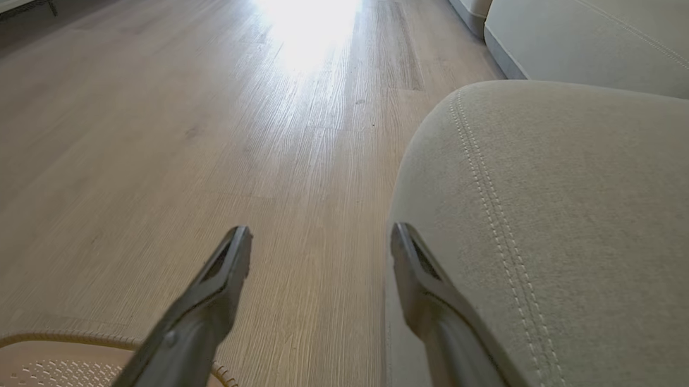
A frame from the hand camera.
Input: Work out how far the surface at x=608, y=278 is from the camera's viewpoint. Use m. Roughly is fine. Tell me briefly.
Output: About 0.20 metres from the camera.
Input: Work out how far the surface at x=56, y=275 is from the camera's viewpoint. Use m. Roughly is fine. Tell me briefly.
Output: About 0.54 metres from the camera.
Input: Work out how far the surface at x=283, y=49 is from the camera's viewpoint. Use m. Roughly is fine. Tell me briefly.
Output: About 1.33 metres from the camera.
